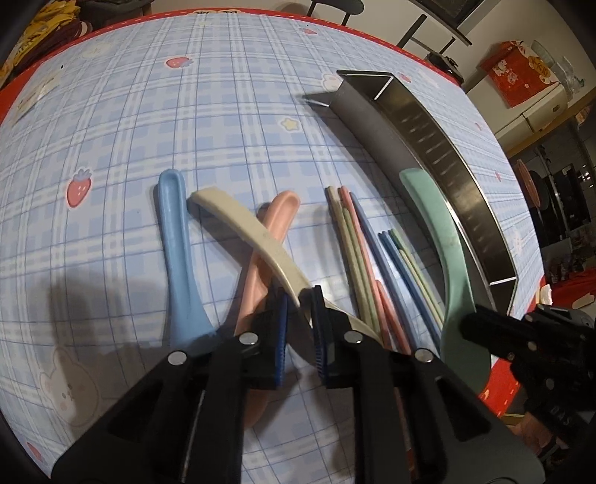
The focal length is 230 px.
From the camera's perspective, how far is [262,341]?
0.08 metres

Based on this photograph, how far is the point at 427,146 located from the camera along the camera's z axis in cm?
21.1

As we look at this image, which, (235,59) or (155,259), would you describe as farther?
(235,59)

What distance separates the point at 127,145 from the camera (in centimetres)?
12.3

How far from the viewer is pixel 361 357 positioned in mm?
67

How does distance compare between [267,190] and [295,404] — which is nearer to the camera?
[295,404]

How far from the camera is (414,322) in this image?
155 mm

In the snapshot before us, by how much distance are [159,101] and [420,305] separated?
27.4 cm

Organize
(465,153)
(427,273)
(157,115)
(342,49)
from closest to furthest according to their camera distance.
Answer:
(157,115)
(427,273)
(342,49)
(465,153)

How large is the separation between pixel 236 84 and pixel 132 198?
0.14 metres

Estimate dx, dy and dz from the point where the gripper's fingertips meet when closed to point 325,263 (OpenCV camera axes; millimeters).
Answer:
(17, -19, 15)

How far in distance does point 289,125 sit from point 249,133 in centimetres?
3.6

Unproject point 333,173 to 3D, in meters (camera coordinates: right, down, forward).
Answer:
(0.027, -0.050, 0.170)

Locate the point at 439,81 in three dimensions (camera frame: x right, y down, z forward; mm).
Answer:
(351, -391, 387)

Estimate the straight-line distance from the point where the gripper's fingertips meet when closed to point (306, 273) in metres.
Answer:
0.02

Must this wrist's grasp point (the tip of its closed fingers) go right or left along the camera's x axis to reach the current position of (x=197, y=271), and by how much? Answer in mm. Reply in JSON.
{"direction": "left", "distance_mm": 57}

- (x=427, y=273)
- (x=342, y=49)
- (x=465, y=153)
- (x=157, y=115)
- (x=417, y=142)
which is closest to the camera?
(x=157, y=115)

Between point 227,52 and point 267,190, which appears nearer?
point 267,190

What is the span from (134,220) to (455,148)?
0.948 feet

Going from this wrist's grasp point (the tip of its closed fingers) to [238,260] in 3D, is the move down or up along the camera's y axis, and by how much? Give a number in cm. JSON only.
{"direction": "up", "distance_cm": 2.2}

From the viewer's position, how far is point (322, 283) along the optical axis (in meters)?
0.14

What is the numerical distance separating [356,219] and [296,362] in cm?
10.4

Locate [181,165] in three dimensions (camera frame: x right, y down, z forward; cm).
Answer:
(-7.7, -4.9, 13.4)

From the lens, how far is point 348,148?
0.18 m

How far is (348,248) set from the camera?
152 mm

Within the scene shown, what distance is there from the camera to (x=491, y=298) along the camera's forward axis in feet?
0.46

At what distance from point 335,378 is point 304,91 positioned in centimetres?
23.1
